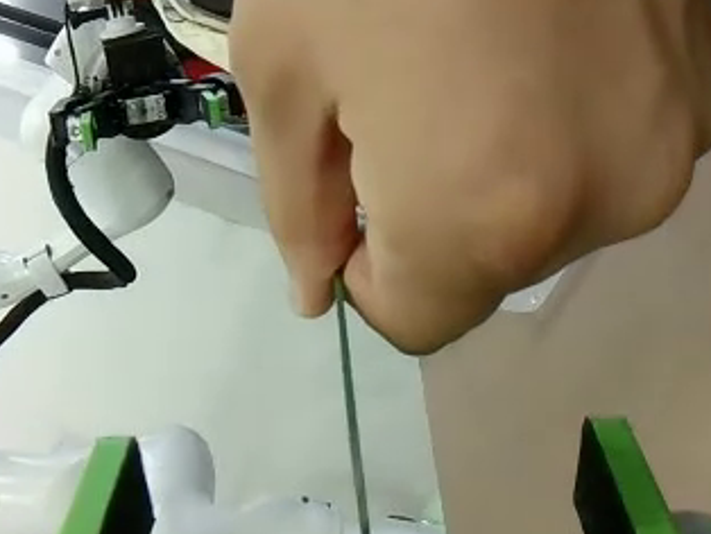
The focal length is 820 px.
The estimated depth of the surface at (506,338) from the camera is 68 centimetres.
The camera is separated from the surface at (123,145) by 78 centimetres.
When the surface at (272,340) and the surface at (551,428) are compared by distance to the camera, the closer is the surface at (551,428).
